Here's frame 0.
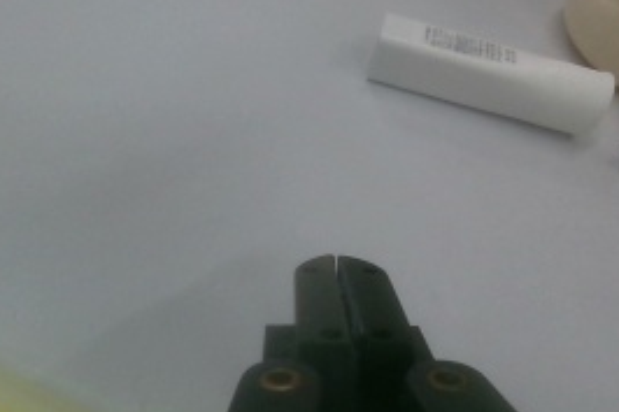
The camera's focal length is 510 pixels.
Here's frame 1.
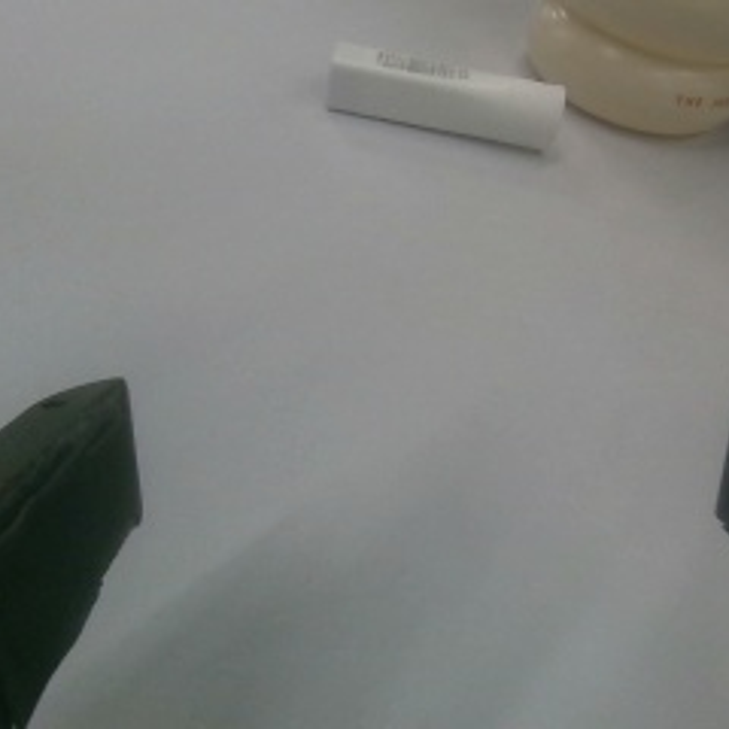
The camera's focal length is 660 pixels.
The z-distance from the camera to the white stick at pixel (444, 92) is 24.4 centimetres.
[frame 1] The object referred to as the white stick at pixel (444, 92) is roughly 8.7 centimetres long.
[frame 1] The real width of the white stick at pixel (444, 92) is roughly 2.4 centimetres.
